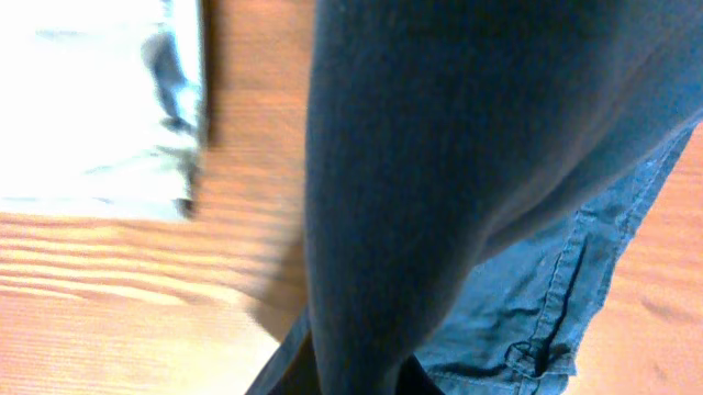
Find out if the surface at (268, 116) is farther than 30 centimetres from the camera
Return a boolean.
False
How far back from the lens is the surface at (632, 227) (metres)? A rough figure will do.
Around 0.22 metres.
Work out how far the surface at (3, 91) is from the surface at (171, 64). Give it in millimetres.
Around 101 millimetres.
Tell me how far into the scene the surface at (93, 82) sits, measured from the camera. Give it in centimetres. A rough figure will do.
Around 18 centimetres.
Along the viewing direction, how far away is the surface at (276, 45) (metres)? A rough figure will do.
Around 0.21 metres.
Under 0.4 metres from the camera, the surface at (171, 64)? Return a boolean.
True
